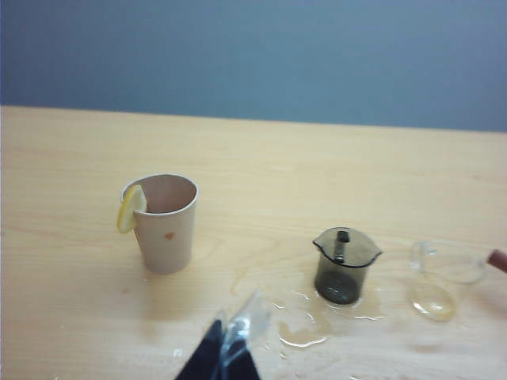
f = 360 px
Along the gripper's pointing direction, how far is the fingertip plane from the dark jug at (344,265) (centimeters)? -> 20.4 cm
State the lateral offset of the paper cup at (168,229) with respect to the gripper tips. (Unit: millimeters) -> 85 mm left
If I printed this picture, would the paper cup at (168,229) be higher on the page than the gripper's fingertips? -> yes
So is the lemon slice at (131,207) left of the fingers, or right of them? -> left
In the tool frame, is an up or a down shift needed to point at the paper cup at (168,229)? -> down
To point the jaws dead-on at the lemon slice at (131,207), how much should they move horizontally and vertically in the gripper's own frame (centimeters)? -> 11.1 cm left and 9.4 cm down
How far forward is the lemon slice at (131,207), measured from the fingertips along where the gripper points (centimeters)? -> 21.6 cm
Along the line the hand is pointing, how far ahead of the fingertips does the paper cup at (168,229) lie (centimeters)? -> 22.9 cm
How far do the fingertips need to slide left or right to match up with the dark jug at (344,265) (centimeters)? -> 8.9 cm right
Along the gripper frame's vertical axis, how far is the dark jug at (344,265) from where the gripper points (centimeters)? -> 15.1 cm down
